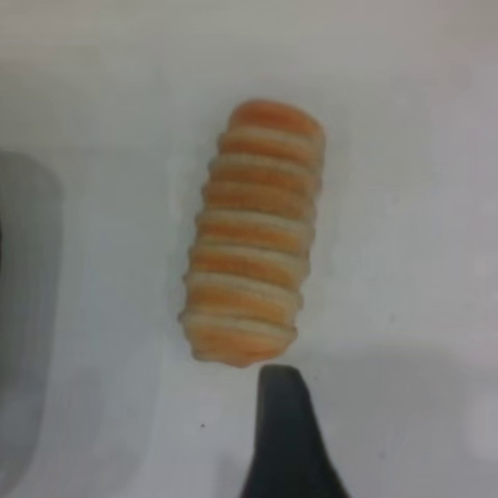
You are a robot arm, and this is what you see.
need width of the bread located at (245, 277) 59 millimeters
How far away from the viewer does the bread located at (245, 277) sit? 311 millimeters
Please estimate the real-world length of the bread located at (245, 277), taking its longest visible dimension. 140 millimeters
